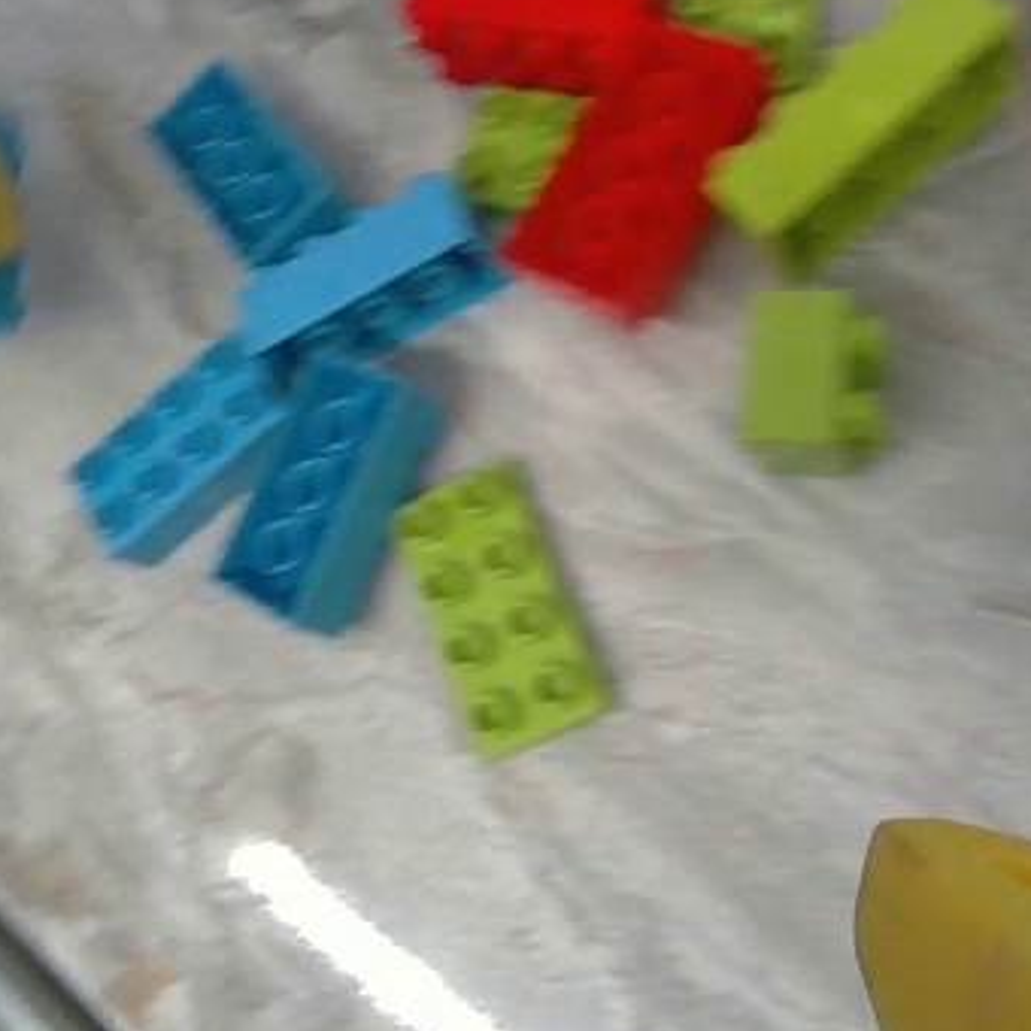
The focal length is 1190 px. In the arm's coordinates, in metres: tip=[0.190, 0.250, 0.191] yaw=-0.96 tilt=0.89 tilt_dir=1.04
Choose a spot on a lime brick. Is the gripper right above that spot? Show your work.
Lime brick: at (507, 607)
Going straight down, the gripper lands at: (784, 866)
Offset right in the image: about -0.052 m
Offset up in the image: about 0.057 m
Image right, in the arm's axes = (cos(yaw), sin(yaw)) = (cos(-0.96), sin(-0.96)) = (0.574, -0.819)
Image up, in the arm's axes = (-sin(yaw), cos(yaw)) = (0.819, 0.574)
Move = offset right * image right + offset up * image up = -0.052 * (0.574, -0.819) + 0.057 * (0.819, 0.574) = (0.017, 0.075) m
Goal = tip + move = (0.190, 0.250) + (0.017, 0.075) = (0.207, 0.325) m
Distance to move = sqrt(0.017^2 + 0.075^2) = 0.077 m
Lined up (within 0.02 m)? 0.077 >= 0.02, so no
